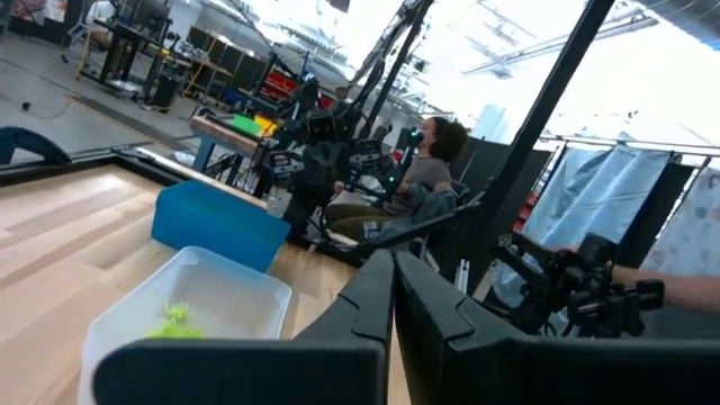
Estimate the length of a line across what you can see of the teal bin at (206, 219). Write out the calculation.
Actual size ≈ 17.7 cm
Edge pixels: (156, 202), (276, 251)
Size in pixels = √((276 - 156)² + (251 - 202)²) = 130 px
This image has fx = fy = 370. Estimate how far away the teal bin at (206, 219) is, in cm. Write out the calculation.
Depth = focal length · actual size / size in pixels = 370 · 17.7 / 130 = 50.4 cm
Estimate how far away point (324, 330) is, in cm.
6.1
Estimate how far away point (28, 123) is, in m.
2.916
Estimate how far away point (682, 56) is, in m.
2.688
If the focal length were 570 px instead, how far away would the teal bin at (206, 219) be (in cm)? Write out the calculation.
Depth = focal length · actual size / size in pixels = 570 · 17.7 / 130 = 77.6 cm
